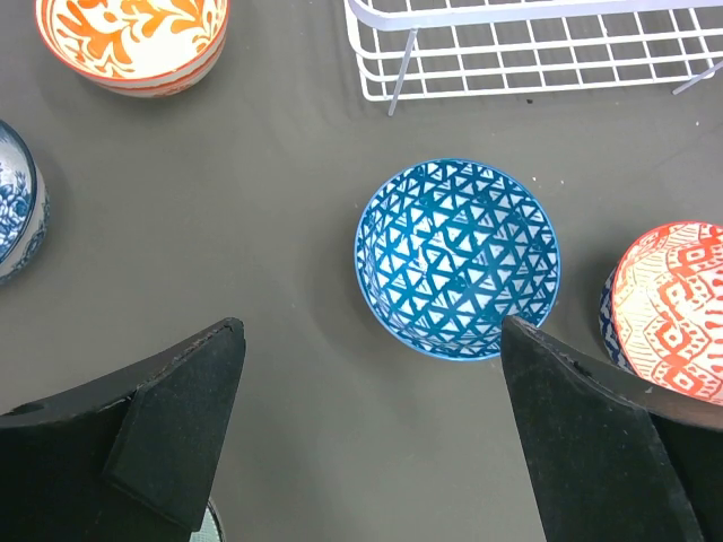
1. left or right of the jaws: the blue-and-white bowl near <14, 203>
left
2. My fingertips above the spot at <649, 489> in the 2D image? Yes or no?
yes
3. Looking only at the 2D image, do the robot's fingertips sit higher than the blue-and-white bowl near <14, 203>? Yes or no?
no
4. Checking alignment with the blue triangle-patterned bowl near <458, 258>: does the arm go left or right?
right
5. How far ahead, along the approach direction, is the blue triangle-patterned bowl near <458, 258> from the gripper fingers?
4.6 in
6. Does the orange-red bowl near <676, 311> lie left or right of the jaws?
right
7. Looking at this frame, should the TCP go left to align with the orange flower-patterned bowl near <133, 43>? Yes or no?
yes
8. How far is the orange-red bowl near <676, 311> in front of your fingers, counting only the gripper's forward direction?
3.6 in
